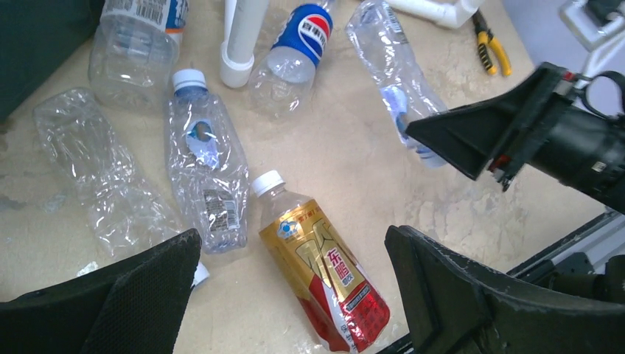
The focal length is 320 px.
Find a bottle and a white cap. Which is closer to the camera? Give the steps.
Bottle: at (343, 305), depth: about 27.5 cm
White cap: at (270, 180), depth: about 30.6 cm
Depths: 27.5 < 30.6
Closer: bottle
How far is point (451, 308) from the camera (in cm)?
8.8
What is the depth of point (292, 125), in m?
0.383
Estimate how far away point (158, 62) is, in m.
0.292
